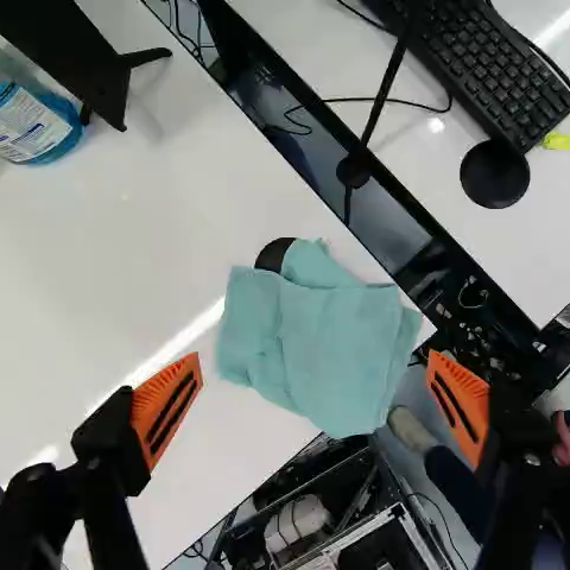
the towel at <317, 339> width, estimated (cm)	24.6
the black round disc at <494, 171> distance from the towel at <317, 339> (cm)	30.3
